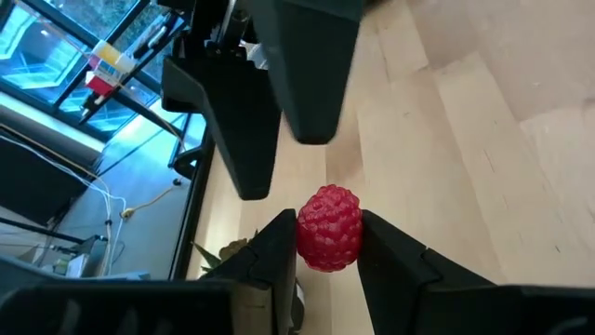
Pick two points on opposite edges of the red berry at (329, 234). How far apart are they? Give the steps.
True size: about 2.9 cm
Opposite edges: (329, 185), (329, 271)
Size in pixels = 271 - 185 = 86 px
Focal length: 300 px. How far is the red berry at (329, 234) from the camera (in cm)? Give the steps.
Depth = focal length * true size / size in pixels = 300 * 2.9 / 86 = 10.1 cm
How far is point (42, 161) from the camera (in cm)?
336.5
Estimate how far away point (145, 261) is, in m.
2.14
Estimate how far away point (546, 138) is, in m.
0.23
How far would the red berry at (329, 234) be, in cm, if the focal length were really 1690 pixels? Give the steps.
Depth = focal length * true size / size in pixels = 1690 * 2.9 / 86 = 57.0 cm
